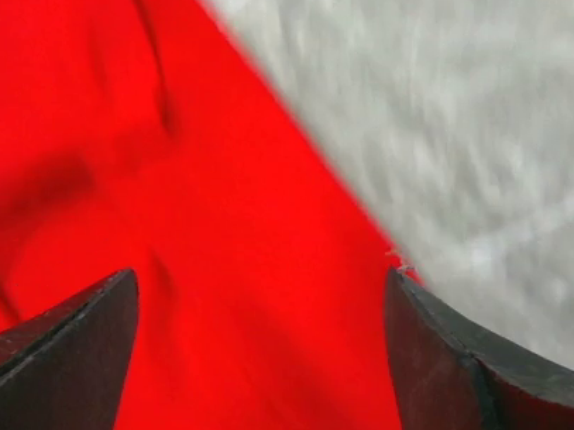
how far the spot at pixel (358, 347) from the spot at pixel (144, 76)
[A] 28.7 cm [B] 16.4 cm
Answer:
[B]
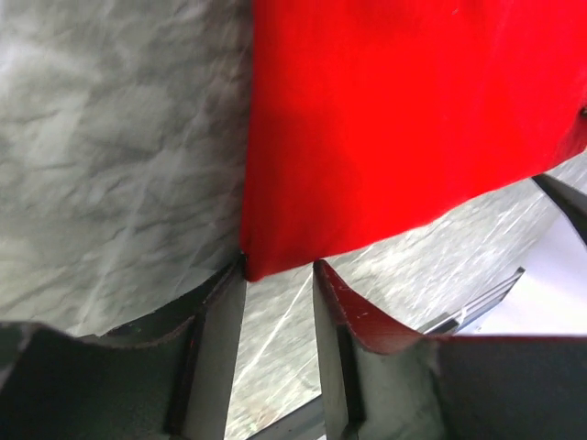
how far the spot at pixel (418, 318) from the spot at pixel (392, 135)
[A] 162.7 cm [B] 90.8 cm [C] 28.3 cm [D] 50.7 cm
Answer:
[C]
